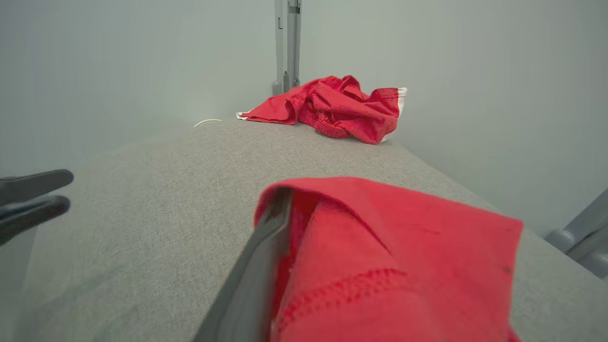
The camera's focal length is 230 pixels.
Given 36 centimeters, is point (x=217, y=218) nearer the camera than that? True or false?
true

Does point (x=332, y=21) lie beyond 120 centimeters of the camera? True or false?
false

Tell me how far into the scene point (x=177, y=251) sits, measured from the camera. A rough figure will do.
roughly 21 centimeters

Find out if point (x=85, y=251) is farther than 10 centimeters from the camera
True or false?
true

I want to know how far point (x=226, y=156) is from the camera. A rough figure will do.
roughly 33 centimeters

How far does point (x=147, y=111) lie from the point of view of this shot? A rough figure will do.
roughly 72 centimeters

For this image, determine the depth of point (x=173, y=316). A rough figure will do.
roughly 17 centimeters

